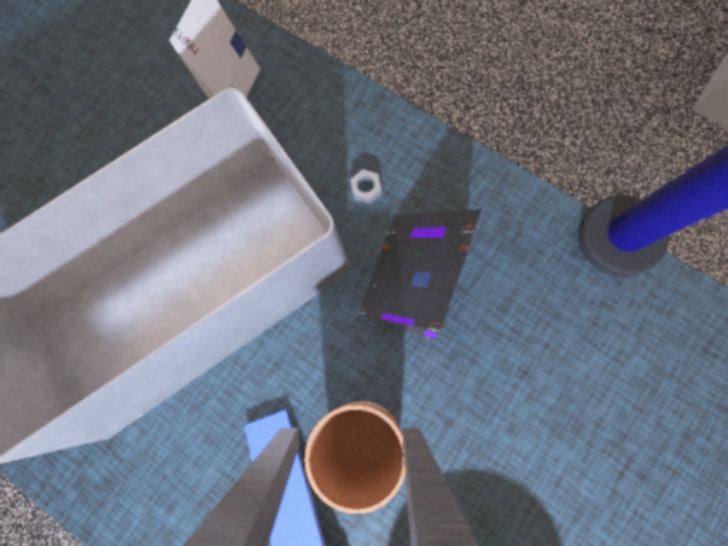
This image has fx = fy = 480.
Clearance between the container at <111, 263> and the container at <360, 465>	11.7 cm
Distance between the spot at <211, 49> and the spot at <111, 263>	26.5 cm
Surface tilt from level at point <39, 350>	90°
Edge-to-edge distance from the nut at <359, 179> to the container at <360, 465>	22.2 cm
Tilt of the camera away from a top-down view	12°
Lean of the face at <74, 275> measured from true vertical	0°
